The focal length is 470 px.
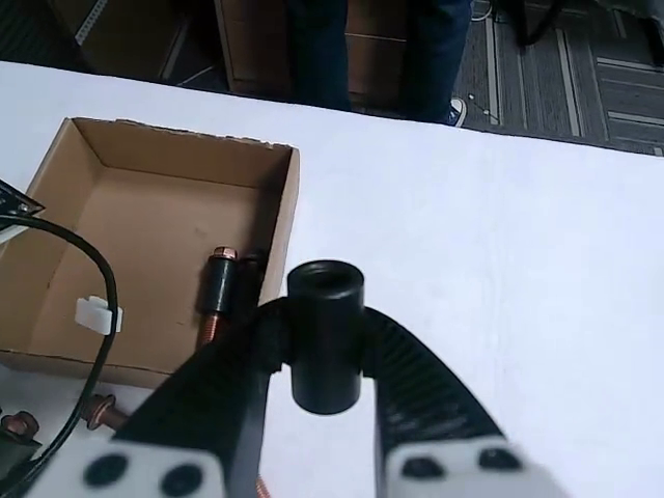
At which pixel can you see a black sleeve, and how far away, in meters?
(324, 333), 0.122 meters

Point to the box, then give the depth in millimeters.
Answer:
(156, 209), 335 millimeters

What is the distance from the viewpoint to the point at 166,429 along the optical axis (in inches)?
3.34

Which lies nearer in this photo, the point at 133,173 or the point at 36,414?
the point at 36,414

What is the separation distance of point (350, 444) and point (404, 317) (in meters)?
0.09

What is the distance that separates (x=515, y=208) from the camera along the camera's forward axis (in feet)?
1.15

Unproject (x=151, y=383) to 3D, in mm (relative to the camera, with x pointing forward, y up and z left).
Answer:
(267, -76, 107)

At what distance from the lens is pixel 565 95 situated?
1361 millimetres

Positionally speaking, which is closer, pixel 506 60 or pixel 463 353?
pixel 463 353

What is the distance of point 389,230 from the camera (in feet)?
1.10

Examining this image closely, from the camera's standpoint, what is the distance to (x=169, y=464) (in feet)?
0.25

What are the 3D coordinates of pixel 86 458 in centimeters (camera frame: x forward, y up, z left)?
(7.7, -3.4, 4.1)

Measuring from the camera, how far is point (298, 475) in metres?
0.26

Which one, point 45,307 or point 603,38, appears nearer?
point 45,307

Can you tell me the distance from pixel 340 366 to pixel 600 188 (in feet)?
1.06

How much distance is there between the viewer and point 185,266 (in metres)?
0.32

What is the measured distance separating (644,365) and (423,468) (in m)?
0.29

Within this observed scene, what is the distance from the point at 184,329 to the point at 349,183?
0.514 ft

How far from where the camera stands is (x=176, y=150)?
33.0 centimetres
